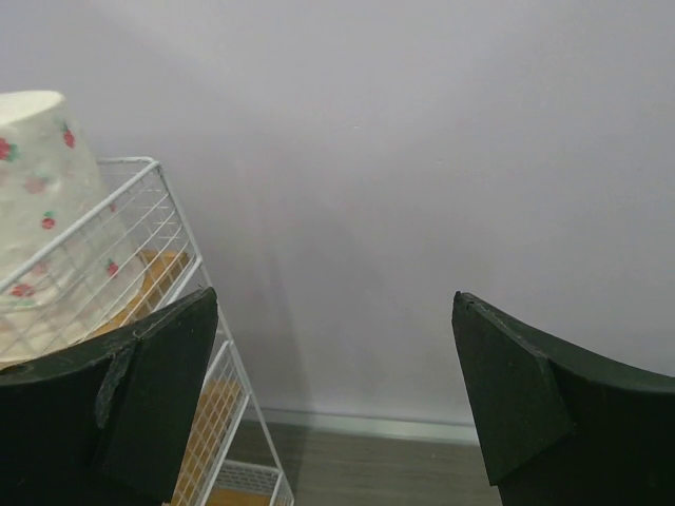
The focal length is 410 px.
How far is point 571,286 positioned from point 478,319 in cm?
35.5

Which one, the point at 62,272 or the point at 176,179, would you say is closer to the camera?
the point at 62,272

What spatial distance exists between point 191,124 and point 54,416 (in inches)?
14.29

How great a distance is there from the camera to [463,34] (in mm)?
304

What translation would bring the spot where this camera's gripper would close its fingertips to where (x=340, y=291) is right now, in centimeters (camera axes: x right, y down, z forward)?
(0.4, 2.7, 33.0)

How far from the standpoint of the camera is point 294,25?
320 millimetres

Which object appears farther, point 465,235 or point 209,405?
point 465,235

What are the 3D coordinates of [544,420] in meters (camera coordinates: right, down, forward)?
(0.041, 0.034, 0.082)

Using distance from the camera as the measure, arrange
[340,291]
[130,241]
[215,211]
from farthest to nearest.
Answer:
[340,291]
[215,211]
[130,241]

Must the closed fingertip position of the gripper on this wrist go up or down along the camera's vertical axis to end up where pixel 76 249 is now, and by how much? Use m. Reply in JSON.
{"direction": "up", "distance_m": 0.020}

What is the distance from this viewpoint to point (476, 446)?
567mm

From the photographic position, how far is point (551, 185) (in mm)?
360

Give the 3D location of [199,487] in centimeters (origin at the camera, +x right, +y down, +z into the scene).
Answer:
(-11.1, 18.8, 32.6)

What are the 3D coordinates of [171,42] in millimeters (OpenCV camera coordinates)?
(-141, -176, 343)

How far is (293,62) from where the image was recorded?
336 mm

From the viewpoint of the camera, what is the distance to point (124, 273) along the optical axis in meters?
0.24

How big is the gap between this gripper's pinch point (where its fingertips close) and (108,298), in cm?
15.6

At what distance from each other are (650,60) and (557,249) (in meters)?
0.17

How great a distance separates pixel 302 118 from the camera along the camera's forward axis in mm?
364

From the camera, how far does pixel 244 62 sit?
34.3cm

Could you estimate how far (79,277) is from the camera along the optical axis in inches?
8.56

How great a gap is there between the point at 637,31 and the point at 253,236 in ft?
1.22

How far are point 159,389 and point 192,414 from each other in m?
0.03

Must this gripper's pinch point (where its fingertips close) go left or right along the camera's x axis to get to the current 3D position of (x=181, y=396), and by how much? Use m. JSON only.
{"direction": "left", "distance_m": 0.042}

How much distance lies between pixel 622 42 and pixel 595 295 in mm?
241

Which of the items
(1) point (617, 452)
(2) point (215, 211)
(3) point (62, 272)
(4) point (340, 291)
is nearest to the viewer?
(1) point (617, 452)

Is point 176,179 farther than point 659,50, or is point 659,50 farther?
point 176,179
